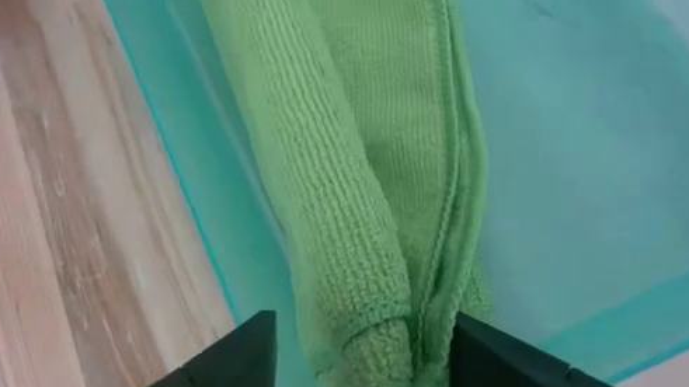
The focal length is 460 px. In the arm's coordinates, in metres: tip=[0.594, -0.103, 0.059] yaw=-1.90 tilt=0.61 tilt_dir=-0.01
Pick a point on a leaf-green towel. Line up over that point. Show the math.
Leaf-green towel: at (357, 205)
Going straight down, the gripper lands at: (356, 326)
Error right in the image ~ 0.002 m
Error up in the image ~ 0.029 m
Image right, in the arm's axes = (cos(yaw), sin(yaw)) = (cos(-1.90), sin(-1.90)) = (-0.323, -0.946)
Image up, in the arm's axes = (-sin(yaw), cos(yaw)) = (0.946, -0.323)
Move = error right * image right + error up * image up = 0.002 * (-0.323, -0.946) + 0.029 * (0.946, -0.323) = (0.027, -0.011) m
Target = tip + move = (0.594, -0.103) + (0.027, -0.011) = (0.621, -0.114) m
Length of the move = sqrt(0.027**2 + (-0.011)**2) = 0.029 m
Lined up before moving (within 0.02 m)? 0.029 >= 0.02, so no
